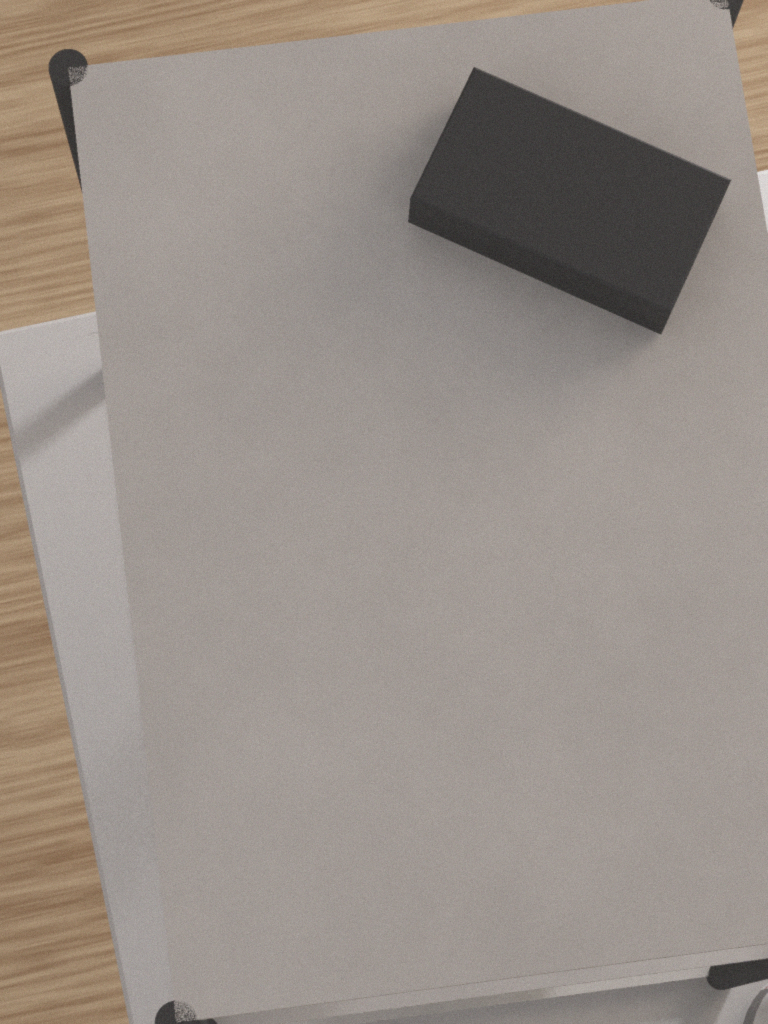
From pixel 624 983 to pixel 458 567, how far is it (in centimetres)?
34.0

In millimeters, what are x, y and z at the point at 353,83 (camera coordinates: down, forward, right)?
(-130, 788, -9)

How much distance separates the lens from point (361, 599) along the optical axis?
2.472 feet

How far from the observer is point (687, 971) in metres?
1.041

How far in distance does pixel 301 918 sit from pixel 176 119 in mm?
243

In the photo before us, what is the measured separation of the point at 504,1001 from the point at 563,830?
31.5cm

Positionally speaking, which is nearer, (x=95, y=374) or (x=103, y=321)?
(x=103, y=321)

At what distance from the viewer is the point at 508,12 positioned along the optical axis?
214.6cm

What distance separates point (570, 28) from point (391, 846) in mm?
256

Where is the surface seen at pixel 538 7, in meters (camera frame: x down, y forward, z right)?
(-0.419, 2.148, 0.128)

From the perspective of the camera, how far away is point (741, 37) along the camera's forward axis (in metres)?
2.146

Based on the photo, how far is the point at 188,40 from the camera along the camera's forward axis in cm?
213.5

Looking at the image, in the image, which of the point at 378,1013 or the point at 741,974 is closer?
the point at 741,974

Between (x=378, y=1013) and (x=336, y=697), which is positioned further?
(x=378, y=1013)

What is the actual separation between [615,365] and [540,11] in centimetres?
142.7

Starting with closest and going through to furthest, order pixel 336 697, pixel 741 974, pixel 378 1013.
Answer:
pixel 336 697
pixel 741 974
pixel 378 1013

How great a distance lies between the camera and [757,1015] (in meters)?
1.007

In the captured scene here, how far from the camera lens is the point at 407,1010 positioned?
1.035 m

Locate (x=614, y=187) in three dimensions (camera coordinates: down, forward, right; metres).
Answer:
(-0.095, 0.758, 0.067)

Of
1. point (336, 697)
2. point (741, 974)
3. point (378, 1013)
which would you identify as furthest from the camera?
point (378, 1013)

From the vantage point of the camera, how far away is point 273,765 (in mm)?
742

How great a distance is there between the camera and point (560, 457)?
0.764m

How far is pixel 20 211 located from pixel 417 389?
4.536ft
